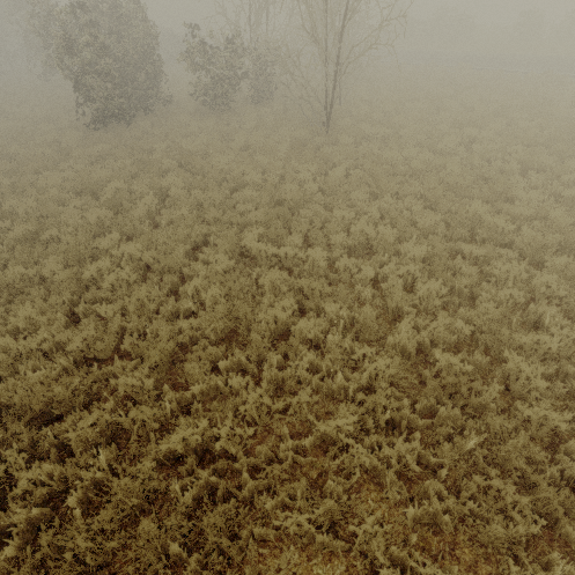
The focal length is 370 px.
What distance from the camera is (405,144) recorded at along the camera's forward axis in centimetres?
1395

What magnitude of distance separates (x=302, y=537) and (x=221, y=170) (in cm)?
1048

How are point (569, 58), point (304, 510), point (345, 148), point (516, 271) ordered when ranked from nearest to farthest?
point (304, 510) < point (516, 271) < point (345, 148) < point (569, 58)

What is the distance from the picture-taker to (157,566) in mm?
3942

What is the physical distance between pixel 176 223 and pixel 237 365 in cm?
500

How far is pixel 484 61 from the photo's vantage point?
26493 mm

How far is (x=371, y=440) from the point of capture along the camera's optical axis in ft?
15.3

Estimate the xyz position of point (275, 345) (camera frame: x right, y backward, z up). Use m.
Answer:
(-0.20, -6.46, -1.00)

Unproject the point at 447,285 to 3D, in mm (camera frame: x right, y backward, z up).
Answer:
(2915, -6699, 52)

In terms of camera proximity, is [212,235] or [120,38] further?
[120,38]

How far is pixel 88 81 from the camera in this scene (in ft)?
52.6

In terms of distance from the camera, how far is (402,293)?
6.88 meters

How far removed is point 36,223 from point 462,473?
10.7 meters

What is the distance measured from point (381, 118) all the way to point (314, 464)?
15910mm

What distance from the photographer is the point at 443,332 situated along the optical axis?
627cm

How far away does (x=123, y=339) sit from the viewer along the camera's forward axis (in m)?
6.25

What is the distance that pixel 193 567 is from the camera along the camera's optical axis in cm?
376

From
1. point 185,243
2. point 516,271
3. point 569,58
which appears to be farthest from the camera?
point 569,58

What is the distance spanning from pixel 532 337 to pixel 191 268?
249 inches

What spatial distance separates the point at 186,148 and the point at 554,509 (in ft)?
46.4

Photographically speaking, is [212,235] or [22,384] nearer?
[22,384]

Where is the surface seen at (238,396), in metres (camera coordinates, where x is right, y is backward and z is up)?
(-0.73, -5.62, -1.63)

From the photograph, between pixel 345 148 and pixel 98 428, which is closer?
pixel 98 428
